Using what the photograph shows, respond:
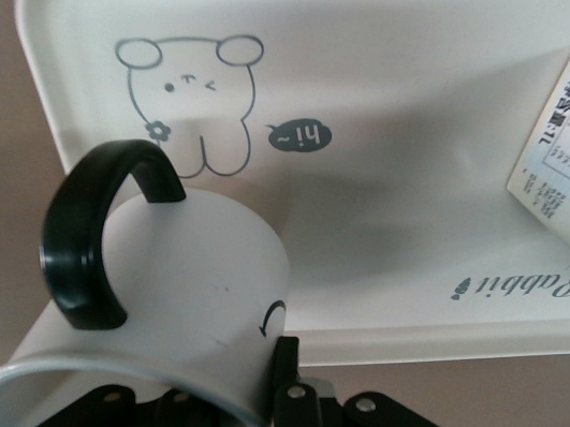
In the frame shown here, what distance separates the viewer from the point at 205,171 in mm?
194

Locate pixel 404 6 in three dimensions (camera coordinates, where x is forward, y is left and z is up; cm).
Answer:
(15.7, -4.6, 8.0)

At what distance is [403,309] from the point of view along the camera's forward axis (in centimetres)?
24.1

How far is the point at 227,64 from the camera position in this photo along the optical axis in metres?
0.17

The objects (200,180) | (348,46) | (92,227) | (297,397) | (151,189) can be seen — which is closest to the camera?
(92,227)

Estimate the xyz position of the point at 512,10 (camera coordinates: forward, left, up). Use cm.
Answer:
(15.7, -8.9, 8.0)

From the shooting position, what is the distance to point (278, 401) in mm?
114

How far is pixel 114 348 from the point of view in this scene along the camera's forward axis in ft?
0.36

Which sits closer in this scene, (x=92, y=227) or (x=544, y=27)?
(x=92, y=227)

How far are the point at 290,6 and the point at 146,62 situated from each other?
0.06 metres

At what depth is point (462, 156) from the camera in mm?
191

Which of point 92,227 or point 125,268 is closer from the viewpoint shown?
point 92,227

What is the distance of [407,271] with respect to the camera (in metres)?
0.23

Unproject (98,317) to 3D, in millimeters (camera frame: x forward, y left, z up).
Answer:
(106, 47, -26)

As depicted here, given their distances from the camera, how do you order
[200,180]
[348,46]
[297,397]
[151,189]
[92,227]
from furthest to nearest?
[200,180] > [348,46] > [151,189] > [297,397] > [92,227]

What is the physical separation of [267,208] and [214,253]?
6.8 cm

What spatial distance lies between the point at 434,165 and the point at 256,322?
11.4 cm

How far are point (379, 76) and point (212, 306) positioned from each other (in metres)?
0.11

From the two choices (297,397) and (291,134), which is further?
(291,134)

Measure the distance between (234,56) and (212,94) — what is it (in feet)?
0.06

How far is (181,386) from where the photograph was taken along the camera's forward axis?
110 mm

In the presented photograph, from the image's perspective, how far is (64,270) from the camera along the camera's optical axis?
9.4 centimetres
